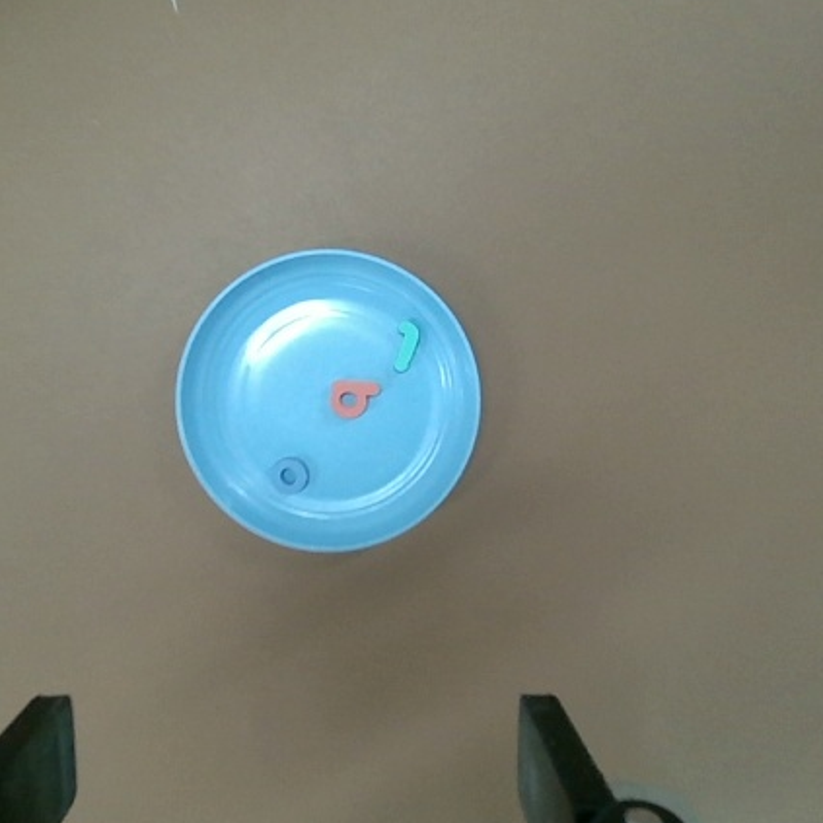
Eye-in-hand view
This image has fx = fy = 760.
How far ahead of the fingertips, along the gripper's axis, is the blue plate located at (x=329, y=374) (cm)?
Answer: 34.9 cm
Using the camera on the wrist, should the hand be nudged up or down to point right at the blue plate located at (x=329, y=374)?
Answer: Up
